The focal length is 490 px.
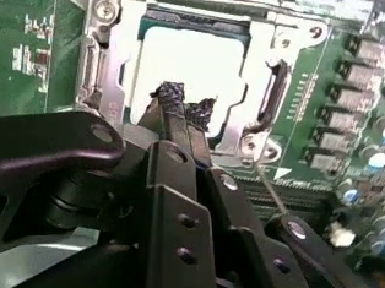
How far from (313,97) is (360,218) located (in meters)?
0.06

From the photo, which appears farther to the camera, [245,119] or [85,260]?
[245,119]

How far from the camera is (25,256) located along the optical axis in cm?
21.9

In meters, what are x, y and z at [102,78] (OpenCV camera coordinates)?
(-0.036, -0.026, 0.191)

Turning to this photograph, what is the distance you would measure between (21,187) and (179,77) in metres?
0.11

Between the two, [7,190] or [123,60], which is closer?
[7,190]

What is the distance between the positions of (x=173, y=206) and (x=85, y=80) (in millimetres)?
110

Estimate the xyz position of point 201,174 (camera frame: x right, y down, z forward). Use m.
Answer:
(0.002, 0.008, 0.128)

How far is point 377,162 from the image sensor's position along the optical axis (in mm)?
223

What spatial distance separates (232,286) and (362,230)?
176 millimetres

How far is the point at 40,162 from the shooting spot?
0.09 meters

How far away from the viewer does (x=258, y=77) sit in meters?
0.20

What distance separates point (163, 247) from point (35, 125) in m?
0.04

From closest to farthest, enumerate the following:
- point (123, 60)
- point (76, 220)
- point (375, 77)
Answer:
point (76, 220), point (123, 60), point (375, 77)

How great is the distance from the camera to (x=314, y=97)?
0.695ft

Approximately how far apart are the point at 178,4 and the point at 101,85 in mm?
43

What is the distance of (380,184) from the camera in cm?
23.9

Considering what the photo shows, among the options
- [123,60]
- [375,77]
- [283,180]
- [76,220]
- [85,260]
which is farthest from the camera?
[283,180]

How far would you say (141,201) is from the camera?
10.2cm

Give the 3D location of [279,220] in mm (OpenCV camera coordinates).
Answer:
(21, 19, 122)

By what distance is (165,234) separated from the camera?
0.08 metres

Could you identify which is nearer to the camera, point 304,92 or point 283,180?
point 304,92

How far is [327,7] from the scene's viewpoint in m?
0.19
